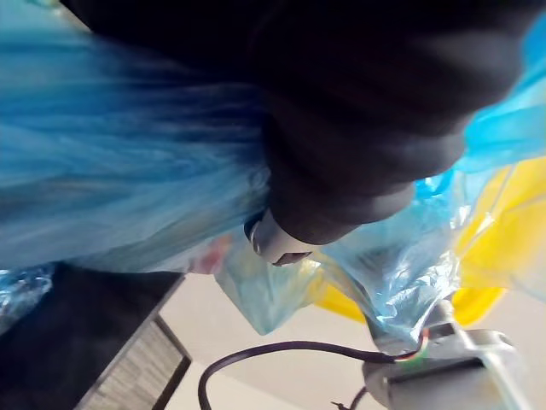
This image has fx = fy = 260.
The camera is separated from the blue bag @ <111, 171> by 12 cm.
The scene depth at the spot at <19, 121> is 10 cm.
The camera sees the spot at <260, 26> at a depth of 6 cm.
As far as I can tell, the spot at <180, 181> is 12 cm from the camera.
Given the spot at <37, 220> and the spot at <459, 129>, the farther one from the lens is the spot at <37, 220>.
Going straight from the spot at <180, 181> to the blue bag @ <111, 171> covers 3 cm.
The spot at <65, 196> is at a depth of 12 cm.
The distance between the lens and the spot at <522, 192> is 21 cm.
